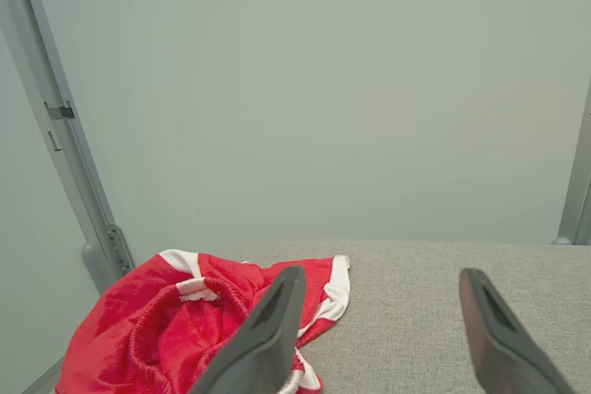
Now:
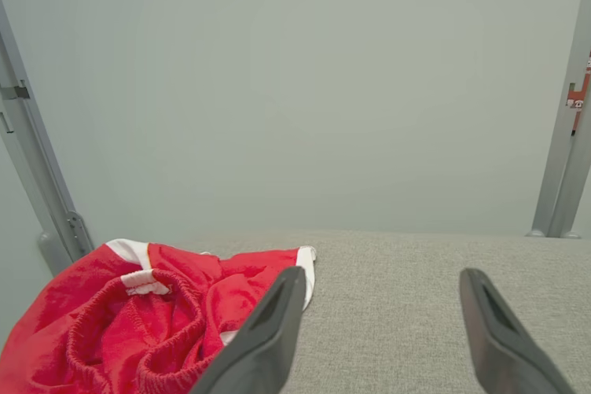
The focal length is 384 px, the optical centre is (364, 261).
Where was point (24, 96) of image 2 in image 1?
[69, 116]
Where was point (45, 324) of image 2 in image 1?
[104, 328]
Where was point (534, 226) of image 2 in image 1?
[560, 234]
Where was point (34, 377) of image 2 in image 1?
[100, 376]
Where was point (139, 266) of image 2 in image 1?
[190, 274]
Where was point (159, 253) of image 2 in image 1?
[208, 262]
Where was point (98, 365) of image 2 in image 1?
[158, 365]
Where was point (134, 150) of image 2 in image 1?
[171, 165]
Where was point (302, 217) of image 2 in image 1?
[329, 227]
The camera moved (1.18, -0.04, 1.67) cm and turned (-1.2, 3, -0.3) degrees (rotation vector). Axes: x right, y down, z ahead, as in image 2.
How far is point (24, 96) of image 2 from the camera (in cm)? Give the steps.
In image 1: (69, 116)
Lens distortion: too large to triangulate
Depth by eye: about 66.4 cm
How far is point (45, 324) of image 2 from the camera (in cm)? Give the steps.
In image 1: (104, 328)
Lens distortion: too large to triangulate
Depth by eye: about 28.0 cm
